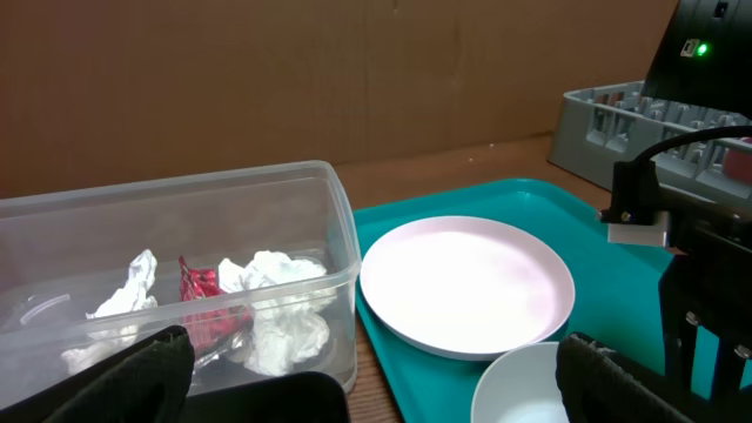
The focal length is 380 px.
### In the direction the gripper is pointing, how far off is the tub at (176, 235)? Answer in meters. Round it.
0.24

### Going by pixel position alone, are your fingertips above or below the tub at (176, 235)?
below

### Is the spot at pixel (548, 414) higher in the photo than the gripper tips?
no

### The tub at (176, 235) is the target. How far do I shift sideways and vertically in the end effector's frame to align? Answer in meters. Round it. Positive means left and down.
(+0.19, +0.11)

